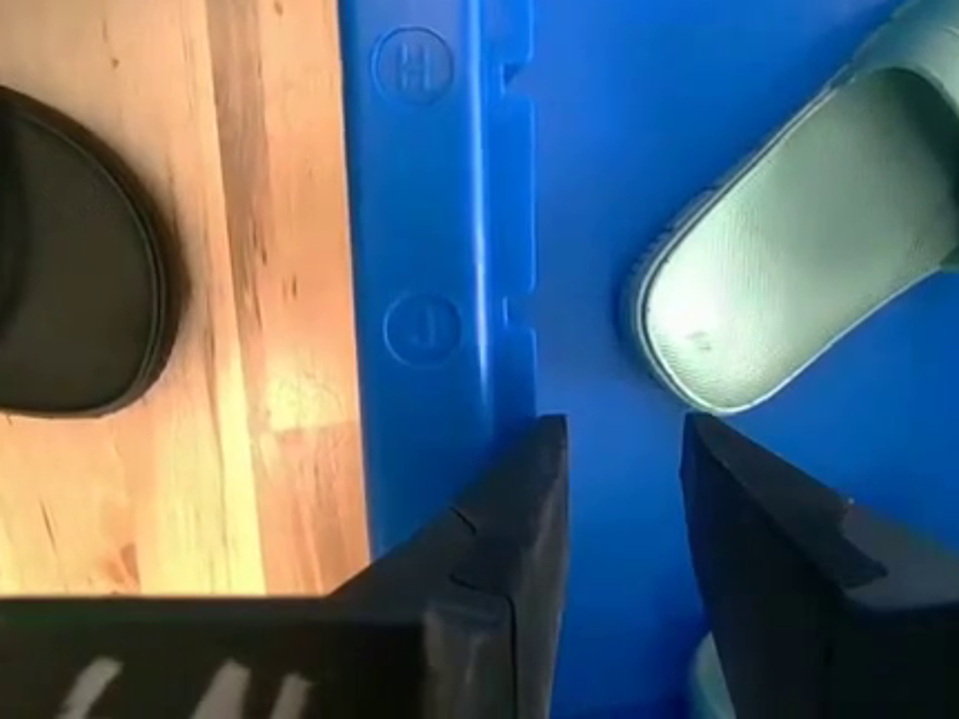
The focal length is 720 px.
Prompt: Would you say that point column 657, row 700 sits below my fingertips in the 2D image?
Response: yes

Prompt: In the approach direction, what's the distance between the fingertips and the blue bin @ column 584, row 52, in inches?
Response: 8.2 inches

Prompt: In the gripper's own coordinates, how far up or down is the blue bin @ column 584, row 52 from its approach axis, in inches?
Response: up: 2.2 inches

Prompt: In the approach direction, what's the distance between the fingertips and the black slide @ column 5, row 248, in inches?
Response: 4.6 inches

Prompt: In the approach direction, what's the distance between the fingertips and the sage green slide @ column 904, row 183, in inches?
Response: 8.0 inches

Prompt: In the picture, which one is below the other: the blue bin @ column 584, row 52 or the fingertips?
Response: the fingertips

